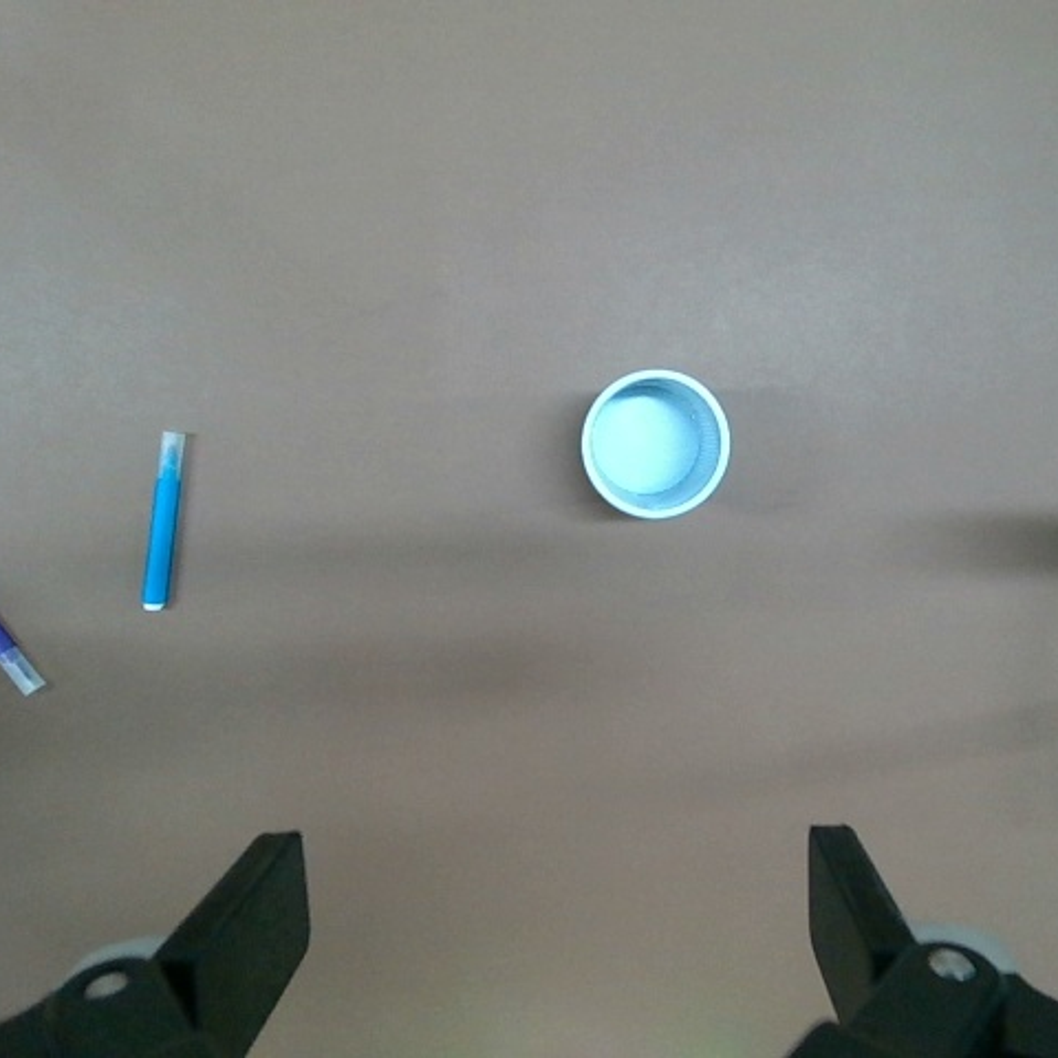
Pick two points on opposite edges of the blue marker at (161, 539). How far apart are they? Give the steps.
Real size: about 13.0 cm
Edge pixels: (153, 610), (175, 433)
Size in pixels = sqrt((175 - 153)^2 + (610 - 433)^2) = 178 px
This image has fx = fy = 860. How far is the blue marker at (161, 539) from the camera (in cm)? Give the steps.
Depth = focal length * real size / size in pixels = 860 * 13.0 / 178 = 62.8 cm
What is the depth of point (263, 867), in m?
0.133
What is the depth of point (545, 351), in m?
0.603
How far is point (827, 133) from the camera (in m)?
0.582
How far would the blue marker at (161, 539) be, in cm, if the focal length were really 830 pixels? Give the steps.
Depth = focal length * real size / size in pixels = 830 * 13.0 / 178 = 60.6 cm
